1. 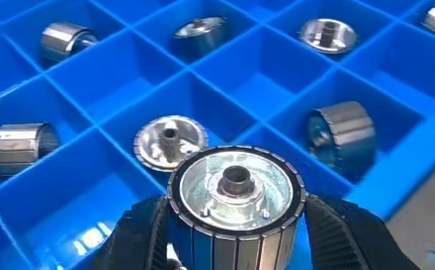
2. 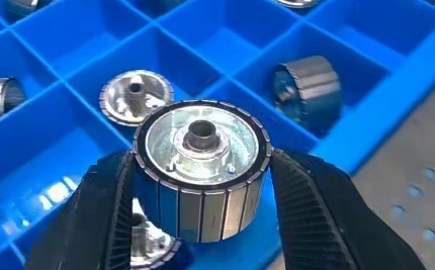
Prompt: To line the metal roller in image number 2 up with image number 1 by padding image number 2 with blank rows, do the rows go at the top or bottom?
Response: top

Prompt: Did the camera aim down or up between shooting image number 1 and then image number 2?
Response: down

